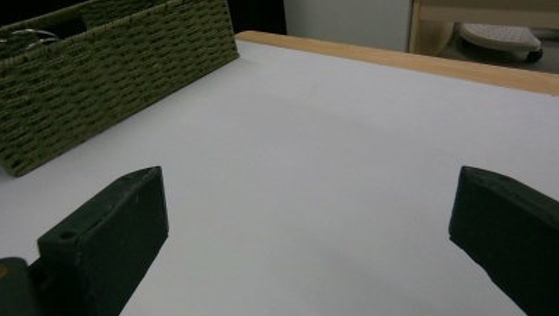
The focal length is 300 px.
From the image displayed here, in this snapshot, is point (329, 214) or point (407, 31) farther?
point (407, 31)

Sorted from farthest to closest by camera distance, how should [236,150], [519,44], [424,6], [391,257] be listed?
[519,44] → [424,6] → [236,150] → [391,257]

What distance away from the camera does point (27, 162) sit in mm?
364

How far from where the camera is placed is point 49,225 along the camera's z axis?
0.962 ft

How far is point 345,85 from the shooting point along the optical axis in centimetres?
40.6

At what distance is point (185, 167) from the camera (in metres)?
0.330

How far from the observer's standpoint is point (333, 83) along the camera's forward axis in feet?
1.373

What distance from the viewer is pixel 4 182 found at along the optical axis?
36.2cm

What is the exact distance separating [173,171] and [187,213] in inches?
2.76

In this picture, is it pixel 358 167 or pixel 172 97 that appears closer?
pixel 358 167

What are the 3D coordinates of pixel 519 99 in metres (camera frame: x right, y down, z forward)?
(0.257, -0.062, 0.322)

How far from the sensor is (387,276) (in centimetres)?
20.2

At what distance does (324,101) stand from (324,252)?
0.706ft

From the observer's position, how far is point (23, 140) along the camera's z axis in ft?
1.159

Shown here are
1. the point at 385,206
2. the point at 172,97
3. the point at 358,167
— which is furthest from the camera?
the point at 172,97

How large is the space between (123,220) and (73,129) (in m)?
0.395

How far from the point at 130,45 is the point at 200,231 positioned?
0.949 ft

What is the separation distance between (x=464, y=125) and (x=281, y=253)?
0.745 ft

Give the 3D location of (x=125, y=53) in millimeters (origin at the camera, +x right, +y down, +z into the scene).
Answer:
(-206, -139, 403)

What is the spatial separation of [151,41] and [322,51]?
28.8 cm

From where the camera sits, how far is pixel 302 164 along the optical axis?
0.301 metres

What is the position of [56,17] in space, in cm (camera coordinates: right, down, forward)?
(-39.0, -24.6, 52.9)

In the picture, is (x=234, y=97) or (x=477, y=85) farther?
(x=234, y=97)
